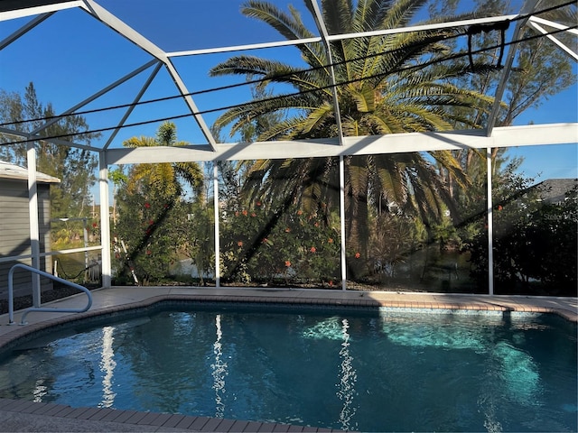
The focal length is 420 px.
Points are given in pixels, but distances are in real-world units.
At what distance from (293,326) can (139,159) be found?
5034 mm

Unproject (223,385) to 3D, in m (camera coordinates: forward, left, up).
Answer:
(4.52, 0.71, -1.83)

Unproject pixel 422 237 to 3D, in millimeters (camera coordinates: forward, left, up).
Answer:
(8414, -2689, -428)

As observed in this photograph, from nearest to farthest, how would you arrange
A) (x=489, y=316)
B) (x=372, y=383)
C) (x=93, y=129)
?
(x=372, y=383)
(x=489, y=316)
(x=93, y=129)

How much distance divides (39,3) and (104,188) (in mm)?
5289

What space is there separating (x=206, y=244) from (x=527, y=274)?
6.61 metres

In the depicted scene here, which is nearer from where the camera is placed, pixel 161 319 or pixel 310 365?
pixel 310 365

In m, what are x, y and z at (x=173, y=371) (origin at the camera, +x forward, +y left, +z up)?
(4.93, 1.36, -1.83)

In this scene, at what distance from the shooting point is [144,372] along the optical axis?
4902 millimetres

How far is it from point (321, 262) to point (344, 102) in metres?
3.51

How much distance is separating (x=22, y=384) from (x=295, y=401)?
299cm

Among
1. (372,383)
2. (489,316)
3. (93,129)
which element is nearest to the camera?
(372,383)

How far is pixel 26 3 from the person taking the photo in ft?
14.7

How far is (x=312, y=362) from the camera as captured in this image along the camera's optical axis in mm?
5227

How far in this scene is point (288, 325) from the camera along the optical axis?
270 inches

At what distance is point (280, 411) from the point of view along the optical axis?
154 inches

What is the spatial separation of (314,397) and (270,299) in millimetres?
3716

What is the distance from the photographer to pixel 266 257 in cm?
922

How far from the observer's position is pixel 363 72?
27.8ft

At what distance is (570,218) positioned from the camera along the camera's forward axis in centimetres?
774

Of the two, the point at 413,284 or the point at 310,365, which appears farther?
the point at 413,284

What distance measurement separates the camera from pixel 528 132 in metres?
7.30
